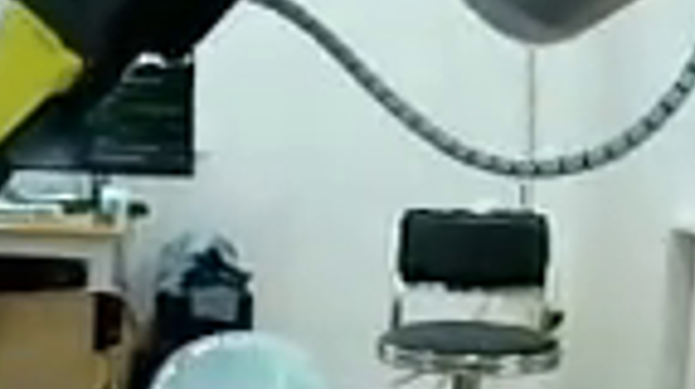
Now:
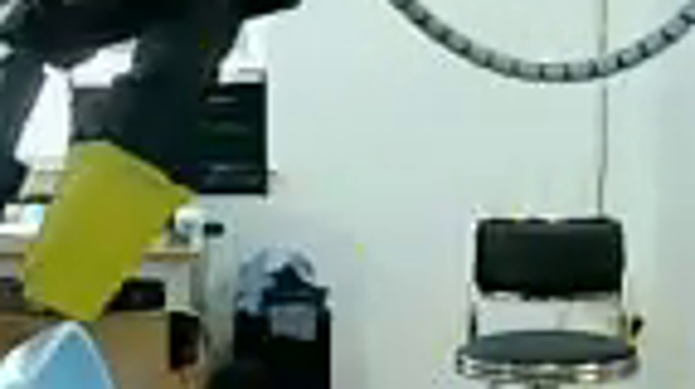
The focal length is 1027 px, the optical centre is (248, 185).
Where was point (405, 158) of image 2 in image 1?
[331, 143]
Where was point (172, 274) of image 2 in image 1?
[96, 254]
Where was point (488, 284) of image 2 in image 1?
[412, 274]
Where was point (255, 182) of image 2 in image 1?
[180, 163]
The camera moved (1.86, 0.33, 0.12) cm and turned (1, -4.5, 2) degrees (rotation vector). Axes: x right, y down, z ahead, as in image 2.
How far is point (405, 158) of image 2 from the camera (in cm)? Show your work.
In image 1: (331, 143)
Lens distortion: small
Corrected for the turn = (331, 143) rotated by (-1, 4.5, -2) degrees = (412, 156)
Shift in x = 412 - 405 = 7 px, too small to triangulate
Depth by eye ≈ 285.5 cm
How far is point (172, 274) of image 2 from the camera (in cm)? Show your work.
In image 1: (96, 254)
Lens distortion: small
Corrected for the turn = (96, 254) rotated by (-1, 4.5, -2) degrees = (180, 275)
Shift in x = 180 - 172 = 8 px, too small to triangulate
Depth by eye ≈ 238.9 cm
